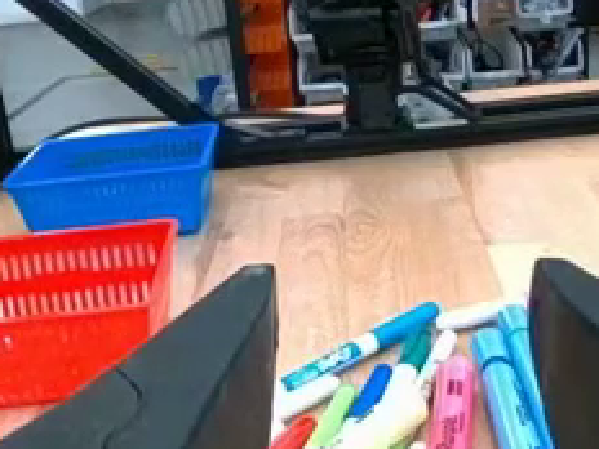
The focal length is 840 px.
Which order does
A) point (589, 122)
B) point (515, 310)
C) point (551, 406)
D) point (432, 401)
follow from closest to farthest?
point (551, 406) < point (432, 401) < point (515, 310) < point (589, 122)

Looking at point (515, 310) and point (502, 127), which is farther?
point (502, 127)

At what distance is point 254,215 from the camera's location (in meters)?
0.65

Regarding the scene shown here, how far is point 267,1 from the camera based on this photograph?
8.859ft

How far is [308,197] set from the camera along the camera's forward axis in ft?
2.22

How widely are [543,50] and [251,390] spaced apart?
2.35 metres

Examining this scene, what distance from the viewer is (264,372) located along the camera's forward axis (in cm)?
9.3

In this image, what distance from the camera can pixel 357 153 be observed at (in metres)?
0.75

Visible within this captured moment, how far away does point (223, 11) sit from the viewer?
275.2 centimetres

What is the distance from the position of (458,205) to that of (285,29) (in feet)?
7.14

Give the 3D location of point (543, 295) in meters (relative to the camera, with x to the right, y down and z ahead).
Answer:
(0.029, 0.008, 0.100)

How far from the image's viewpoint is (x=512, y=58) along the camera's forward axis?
2306 millimetres

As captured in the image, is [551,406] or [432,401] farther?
[432,401]

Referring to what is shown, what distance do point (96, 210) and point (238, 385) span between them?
1.835ft

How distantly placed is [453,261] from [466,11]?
6.234 ft

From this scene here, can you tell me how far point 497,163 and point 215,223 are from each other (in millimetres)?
241

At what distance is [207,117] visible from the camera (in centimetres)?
75.8

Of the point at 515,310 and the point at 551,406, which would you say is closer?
the point at 551,406

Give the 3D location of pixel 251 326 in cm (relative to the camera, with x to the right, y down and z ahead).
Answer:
(-0.5, 1.0, 8.6)

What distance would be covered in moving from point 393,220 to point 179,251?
0.16 metres

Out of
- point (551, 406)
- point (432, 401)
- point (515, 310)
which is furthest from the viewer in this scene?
point (515, 310)

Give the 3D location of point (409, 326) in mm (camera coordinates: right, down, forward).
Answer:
(60, 54, 457)

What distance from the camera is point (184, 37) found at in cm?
287.3
